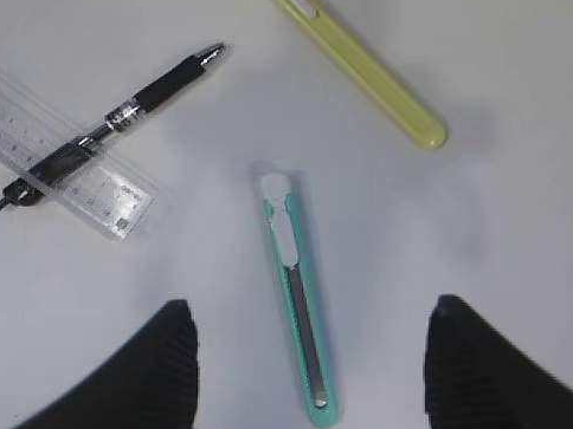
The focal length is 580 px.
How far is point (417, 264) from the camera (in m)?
0.29
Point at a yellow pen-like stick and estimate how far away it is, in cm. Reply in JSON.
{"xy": [424, 127], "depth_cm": 29.4}
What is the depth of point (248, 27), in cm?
31.4
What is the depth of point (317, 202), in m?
0.30
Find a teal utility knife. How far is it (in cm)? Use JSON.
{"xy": [279, 202], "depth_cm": 29.3}
